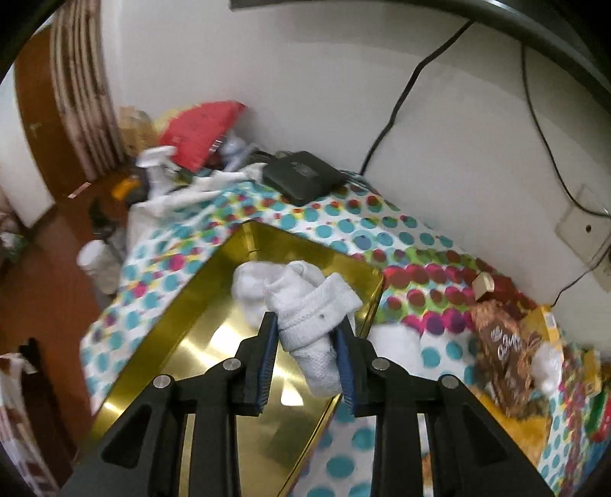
Measured from the camera, the rolled white sock at pixel (313, 310) is one hundred five millimetres away.
From where the picture was taken, the spot at pixel (102, 237) is about three hundred twenty-four millimetres away.
The camera depth at the gold tin tray at pixel (183, 317) is one hundred ninety-four millimetres.
Seen from the camera, of the spot at pixel (143, 251) and the spot at pixel (286, 129) the further one is the spot at pixel (286, 129).
The spot at pixel (164, 148) sits three hundred thirteen millimetres from the camera.
From the camera's viewpoint, the farther of the spot at pixel (295, 415) and the spot at pixel (151, 231) is the spot at pixel (151, 231).
Going straight from the rolled white sock at pixel (313, 310) to the gold tin tray at pixel (183, 317) covers one hundred fifty millimetres.
